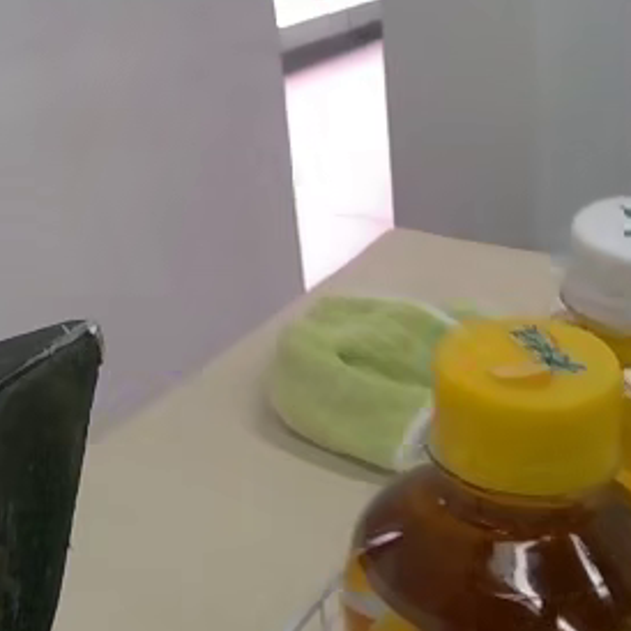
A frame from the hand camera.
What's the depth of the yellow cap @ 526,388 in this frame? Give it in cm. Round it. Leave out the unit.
13
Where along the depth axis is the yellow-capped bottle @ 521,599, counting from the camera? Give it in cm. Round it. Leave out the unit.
14
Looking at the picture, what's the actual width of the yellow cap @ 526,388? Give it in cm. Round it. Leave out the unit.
3
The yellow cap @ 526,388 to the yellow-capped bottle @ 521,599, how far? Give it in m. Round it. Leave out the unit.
0.03
